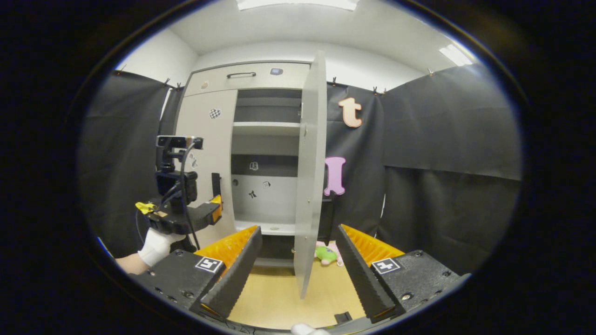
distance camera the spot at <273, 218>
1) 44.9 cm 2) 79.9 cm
2)

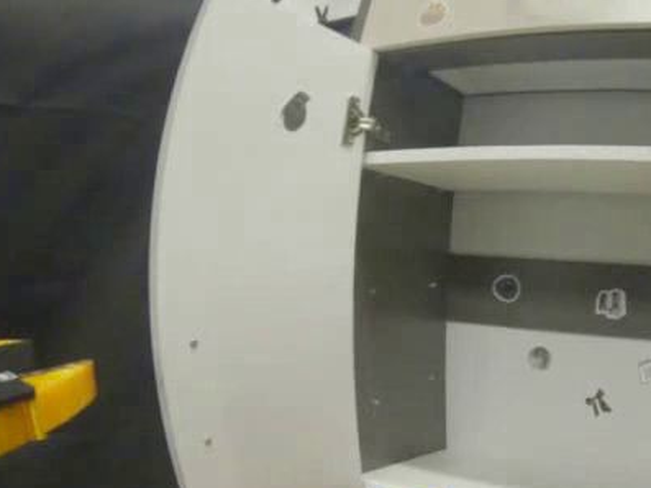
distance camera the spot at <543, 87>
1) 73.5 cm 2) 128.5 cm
1)

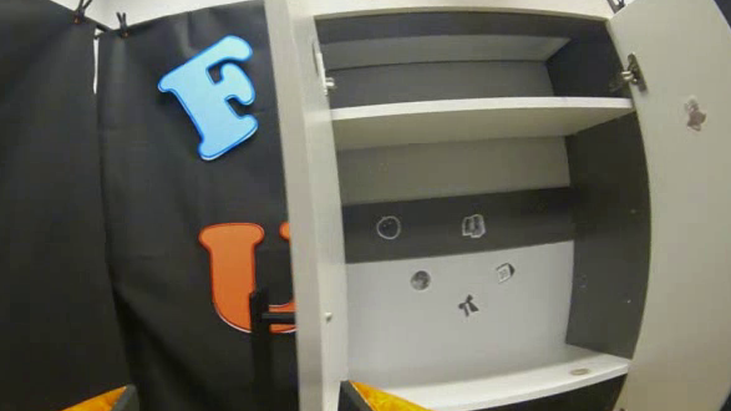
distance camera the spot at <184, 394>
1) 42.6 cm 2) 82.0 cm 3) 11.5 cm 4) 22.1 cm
2)

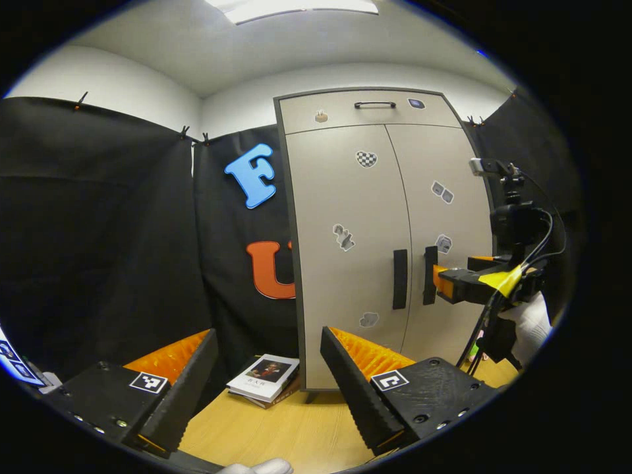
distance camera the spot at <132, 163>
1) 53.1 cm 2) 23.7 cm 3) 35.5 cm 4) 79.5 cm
1)

